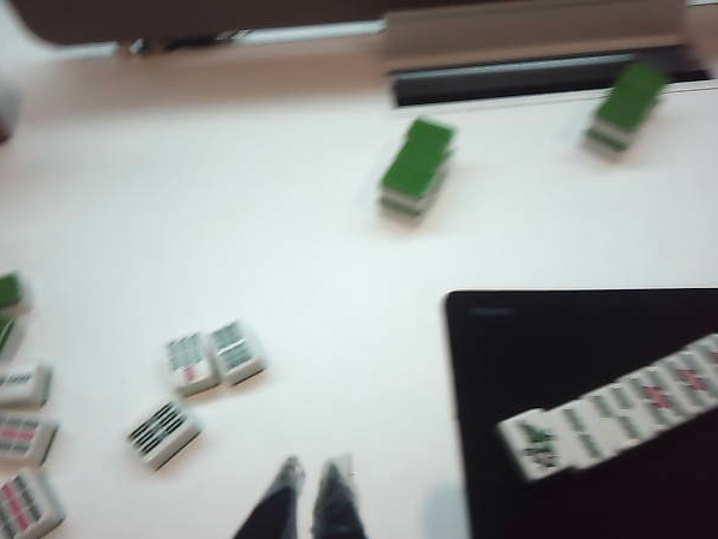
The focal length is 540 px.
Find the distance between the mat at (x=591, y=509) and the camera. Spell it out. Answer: Thirty-nine centimetres
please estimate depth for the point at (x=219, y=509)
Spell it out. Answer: Forty centimetres
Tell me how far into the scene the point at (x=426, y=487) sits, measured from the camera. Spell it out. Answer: Forty centimetres
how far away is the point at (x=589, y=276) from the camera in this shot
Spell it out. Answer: Forty-nine centimetres
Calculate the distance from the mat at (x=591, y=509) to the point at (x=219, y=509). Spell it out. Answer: Twenty-seven centimetres
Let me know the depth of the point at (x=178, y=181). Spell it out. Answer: Fifty-eight centimetres
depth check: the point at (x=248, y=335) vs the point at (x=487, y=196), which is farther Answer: The point at (x=487, y=196)
